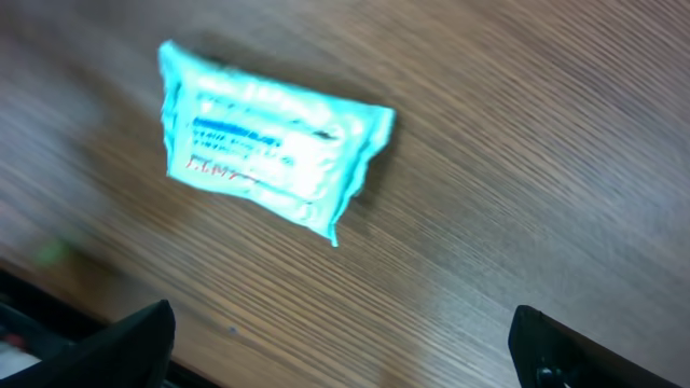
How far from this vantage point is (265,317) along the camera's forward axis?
30.3 centimetres

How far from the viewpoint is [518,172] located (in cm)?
20.4

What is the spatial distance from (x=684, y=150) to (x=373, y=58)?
169mm

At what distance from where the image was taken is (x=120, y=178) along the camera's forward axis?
0.867ft

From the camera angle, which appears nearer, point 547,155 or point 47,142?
point 547,155

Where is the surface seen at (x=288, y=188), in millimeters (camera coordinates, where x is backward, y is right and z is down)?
(-203, -31, -3)

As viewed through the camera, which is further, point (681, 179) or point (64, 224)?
point (64, 224)

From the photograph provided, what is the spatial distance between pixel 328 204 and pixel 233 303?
0.162 metres

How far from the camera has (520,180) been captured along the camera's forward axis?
205mm

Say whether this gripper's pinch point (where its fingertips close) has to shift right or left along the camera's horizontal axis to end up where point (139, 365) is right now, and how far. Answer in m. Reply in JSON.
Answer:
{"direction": "left", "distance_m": 0.047}

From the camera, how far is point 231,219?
0.261 m

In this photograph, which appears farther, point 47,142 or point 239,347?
point 239,347

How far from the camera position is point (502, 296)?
0.245m

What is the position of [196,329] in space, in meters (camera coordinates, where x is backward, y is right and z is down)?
(-0.329, -0.137, 0.129)

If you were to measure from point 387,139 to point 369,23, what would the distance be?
6.5cm

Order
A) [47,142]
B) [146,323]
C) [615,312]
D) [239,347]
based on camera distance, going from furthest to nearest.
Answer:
[239,347]
[47,142]
[615,312]
[146,323]

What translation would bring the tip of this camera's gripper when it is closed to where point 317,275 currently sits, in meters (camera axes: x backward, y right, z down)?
(-0.175, -0.019, 0.029)

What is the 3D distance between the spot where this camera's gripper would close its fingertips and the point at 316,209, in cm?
11.1

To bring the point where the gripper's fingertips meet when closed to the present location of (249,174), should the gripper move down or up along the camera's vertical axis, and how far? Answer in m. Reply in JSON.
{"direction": "up", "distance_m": 0.046}

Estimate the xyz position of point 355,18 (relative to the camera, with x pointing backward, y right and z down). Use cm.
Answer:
(-18.4, 0.7, -9.2)

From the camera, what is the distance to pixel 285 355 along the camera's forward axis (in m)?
0.322

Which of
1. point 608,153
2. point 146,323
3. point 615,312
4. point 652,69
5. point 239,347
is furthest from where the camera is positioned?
point 239,347

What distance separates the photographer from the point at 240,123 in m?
0.197

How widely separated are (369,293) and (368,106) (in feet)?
0.478

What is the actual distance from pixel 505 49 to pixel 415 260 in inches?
5.61

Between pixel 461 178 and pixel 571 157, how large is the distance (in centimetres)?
5.9

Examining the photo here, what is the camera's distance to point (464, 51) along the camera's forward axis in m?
0.180
